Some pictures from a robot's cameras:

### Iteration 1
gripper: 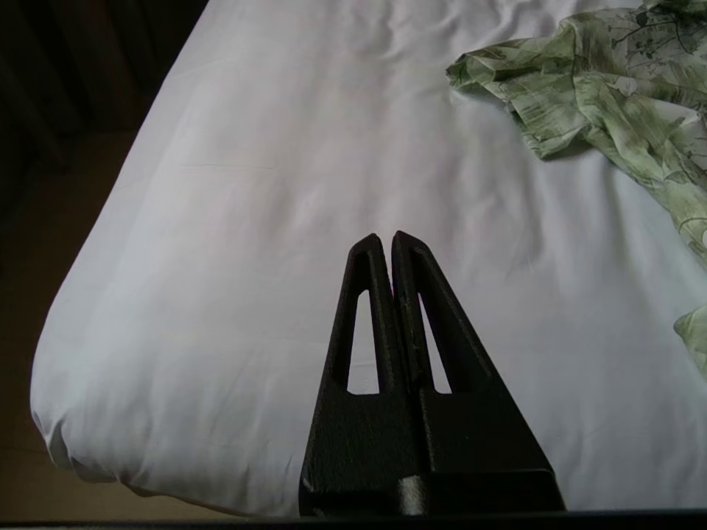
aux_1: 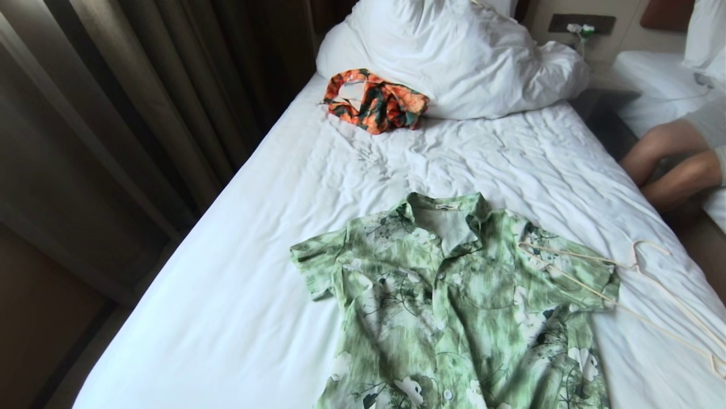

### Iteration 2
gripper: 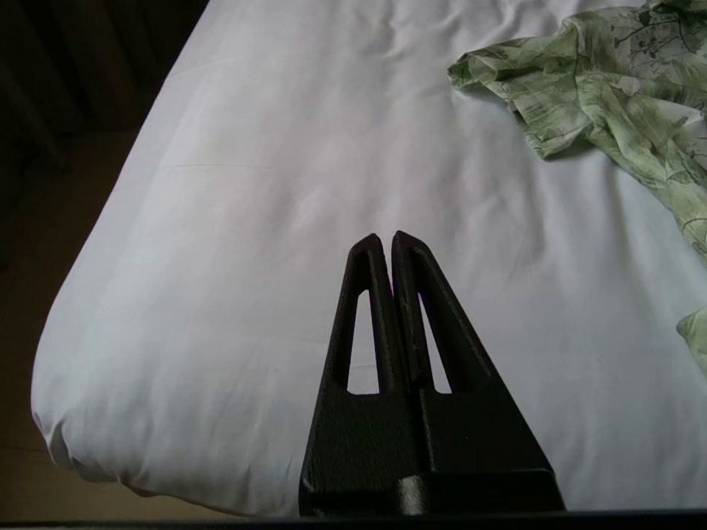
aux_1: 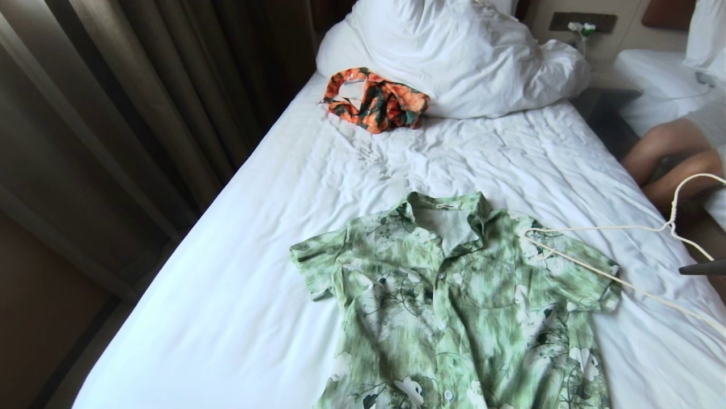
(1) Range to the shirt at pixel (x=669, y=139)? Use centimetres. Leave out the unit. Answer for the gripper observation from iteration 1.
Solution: 39.5
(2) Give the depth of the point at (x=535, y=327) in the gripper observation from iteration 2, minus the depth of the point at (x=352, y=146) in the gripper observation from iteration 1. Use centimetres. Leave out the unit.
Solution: -8.7
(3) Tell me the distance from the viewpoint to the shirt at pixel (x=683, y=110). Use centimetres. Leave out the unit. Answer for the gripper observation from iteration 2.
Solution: 40.8
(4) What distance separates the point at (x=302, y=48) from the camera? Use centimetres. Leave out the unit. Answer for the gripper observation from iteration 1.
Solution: 48.4
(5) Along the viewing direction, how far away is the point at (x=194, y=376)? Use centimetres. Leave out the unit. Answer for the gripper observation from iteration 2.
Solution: 26.0
